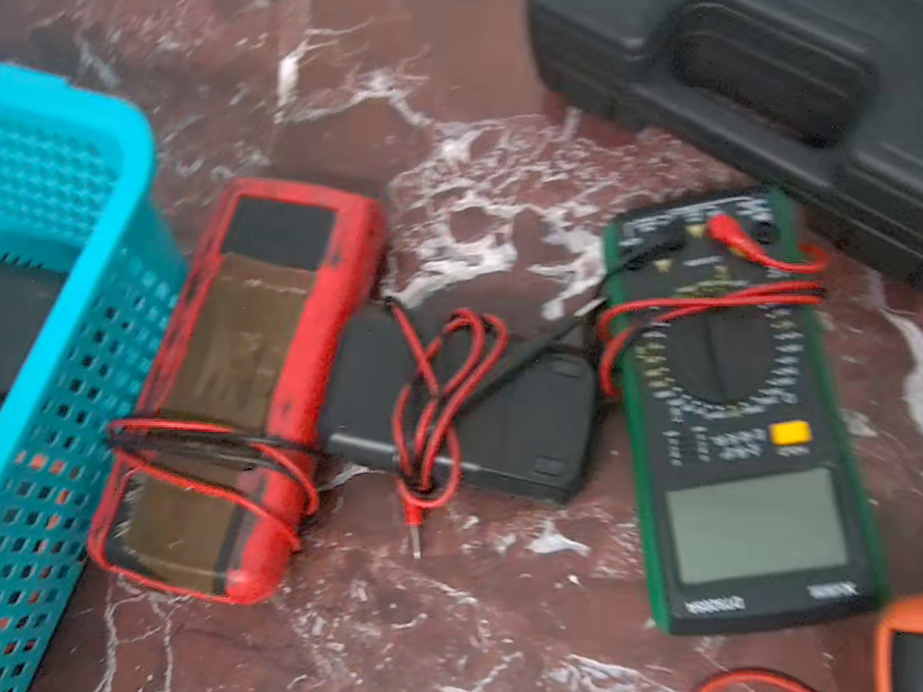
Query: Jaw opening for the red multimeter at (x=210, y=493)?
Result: 8.1 cm wide.
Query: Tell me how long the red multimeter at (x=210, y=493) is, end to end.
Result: Roughly 18.6 cm.
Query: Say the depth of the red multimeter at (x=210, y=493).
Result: The depth is 29.3 cm.
